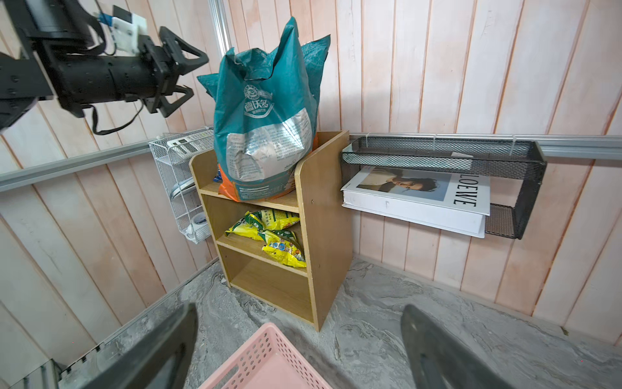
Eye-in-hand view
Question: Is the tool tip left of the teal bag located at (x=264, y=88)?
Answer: No.

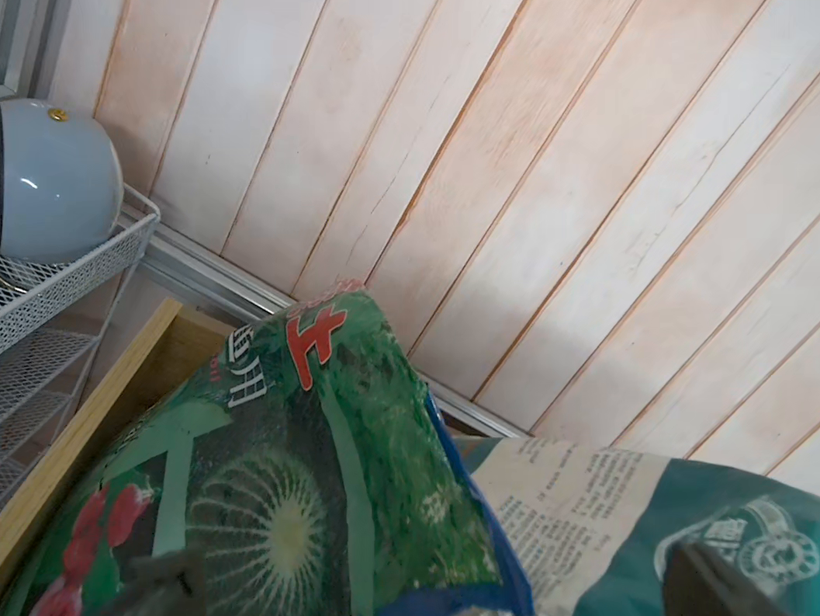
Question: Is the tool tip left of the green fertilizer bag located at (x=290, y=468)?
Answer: No.

